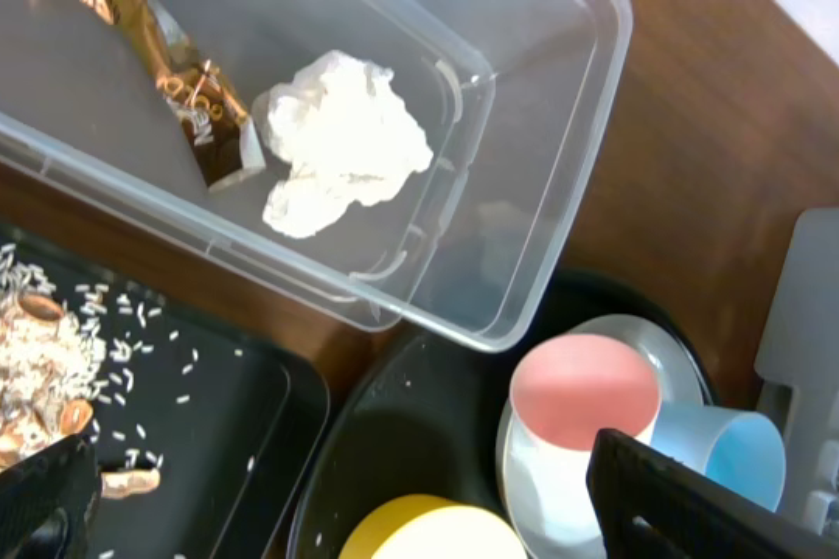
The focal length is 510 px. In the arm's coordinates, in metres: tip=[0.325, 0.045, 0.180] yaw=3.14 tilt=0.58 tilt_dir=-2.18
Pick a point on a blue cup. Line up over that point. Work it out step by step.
Blue cup: pixel (724, 441)
Where the gripper would land: (221, 344)
Error right in the image ≈ 0.305 m
Error up in the image ≈ -0.066 m
Image right, in the arm's axes = (cos(yaw), sin(yaw)) = (cos(3.14), sin(3.14)) = (-1.000, 0.002)
Image up, in the arm's axes = (-sin(yaw), cos(yaw)) = (-0.002, -1.000)
Move = error right · image right + error up · image up = 0.305 · (-1.000, 0.002) + (-0.066) · (-0.002, -1.000) = (-0.305, 0.067) m
New position = tip + move = (0.325, 0.045) + (-0.305, 0.067) = (0.020, 0.112) m
Distance to move = √((-0.305)² + 0.067²) = 0.312 m
Lined up before moving (within 0.02 m)? 0.312 ≥ 0.02, so no
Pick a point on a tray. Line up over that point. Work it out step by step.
Tray: pixel (233, 440)
Where the gripper would land: (221, 344)
Error right in the image ≈ 0.007 m
Error up in the image ≈ -0.053 m
Image right, in the arm's axes = (cos(yaw), sin(yaw)) = (cos(3.14), sin(3.14)) = (-1.000, 0.002)
Image up, in the arm's axes = (-sin(yaw), cos(yaw)) = (-0.002, -1.000)
Move = error right · image right + error up · image up = 0.007 · (-1.000, 0.002) + (-0.053) · (-0.002, -1.000) = (-0.007, 0.053) m
New position = tip + move = (0.325, 0.045) + (-0.007, 0.053) = (0.318, 0.098) m
Distance to move = √((-0.007)² + 0.053²) = 0.053 m
Lined up before moving (within 0.02 m)? 0.053 ≥ 0.02, so no
